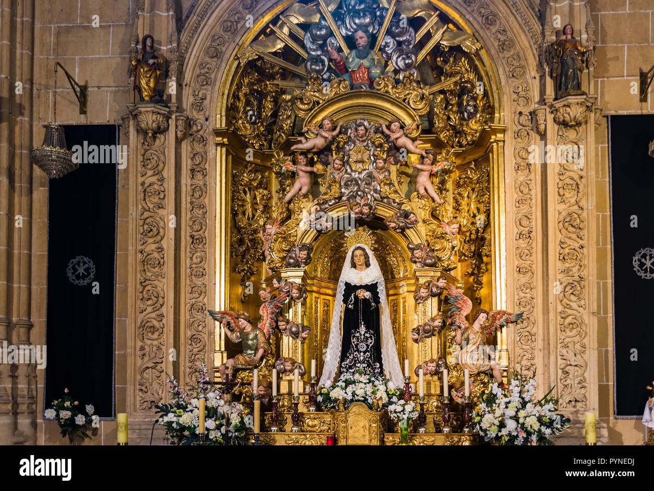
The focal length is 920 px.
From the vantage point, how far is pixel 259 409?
13.0 metres

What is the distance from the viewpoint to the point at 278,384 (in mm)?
15484

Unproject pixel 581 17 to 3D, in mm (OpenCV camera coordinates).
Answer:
(4121, -3685, 14969)

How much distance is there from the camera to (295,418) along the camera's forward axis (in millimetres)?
13477

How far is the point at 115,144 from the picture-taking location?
619 inches

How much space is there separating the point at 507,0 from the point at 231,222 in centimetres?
603

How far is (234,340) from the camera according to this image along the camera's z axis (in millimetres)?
15047

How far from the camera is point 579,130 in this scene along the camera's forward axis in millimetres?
14906

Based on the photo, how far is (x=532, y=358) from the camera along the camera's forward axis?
581 inches

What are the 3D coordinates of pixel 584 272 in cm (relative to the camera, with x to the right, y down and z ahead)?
(404, 43, 1453)

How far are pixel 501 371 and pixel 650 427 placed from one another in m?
2.33

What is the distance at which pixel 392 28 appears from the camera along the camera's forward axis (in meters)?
16.4

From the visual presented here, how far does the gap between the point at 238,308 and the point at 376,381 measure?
124 inches

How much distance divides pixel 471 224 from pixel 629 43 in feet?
13.1

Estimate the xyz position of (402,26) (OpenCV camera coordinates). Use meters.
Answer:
(1.33, -3.86, 16.31)

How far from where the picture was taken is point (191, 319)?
1530 centimetres

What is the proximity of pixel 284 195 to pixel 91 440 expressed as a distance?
5257 mm

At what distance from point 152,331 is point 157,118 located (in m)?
3.45
